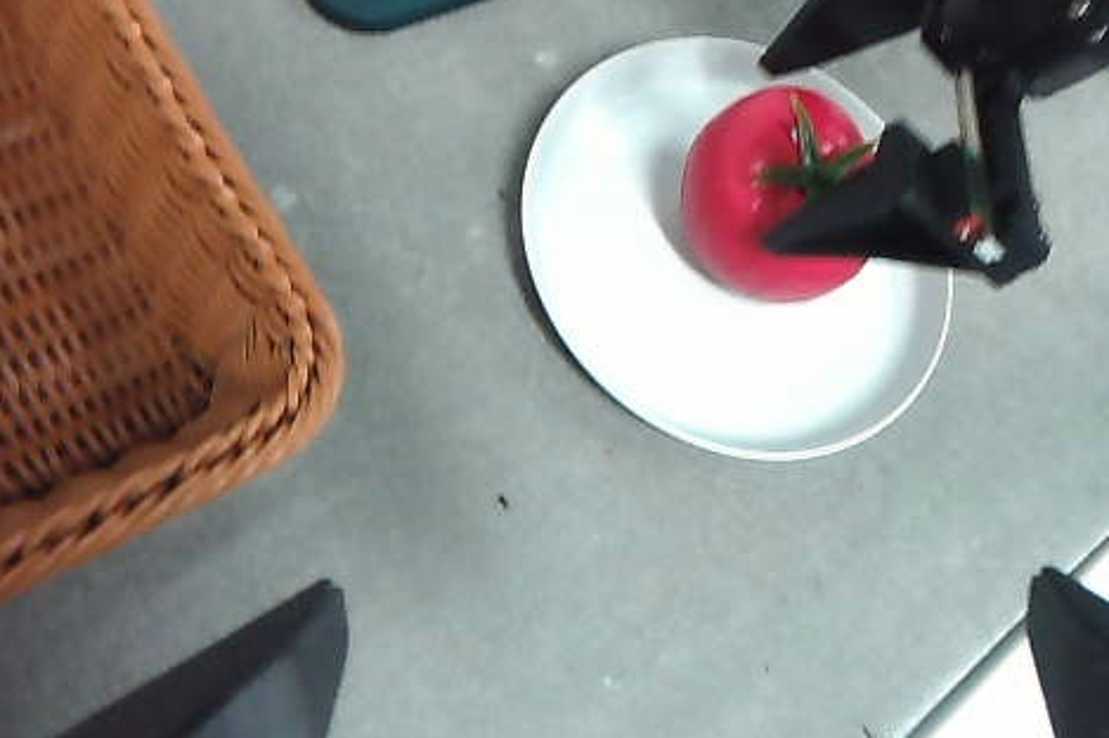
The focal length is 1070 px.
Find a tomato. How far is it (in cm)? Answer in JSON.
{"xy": [750, 178], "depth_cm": 40.4}
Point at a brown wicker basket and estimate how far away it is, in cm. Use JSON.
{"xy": [131, 351], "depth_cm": 35.2}
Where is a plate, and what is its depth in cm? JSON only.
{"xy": [750, 379], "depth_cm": 43.1}
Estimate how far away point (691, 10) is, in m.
0.495
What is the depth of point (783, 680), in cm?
39.4
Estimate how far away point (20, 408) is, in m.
0.335
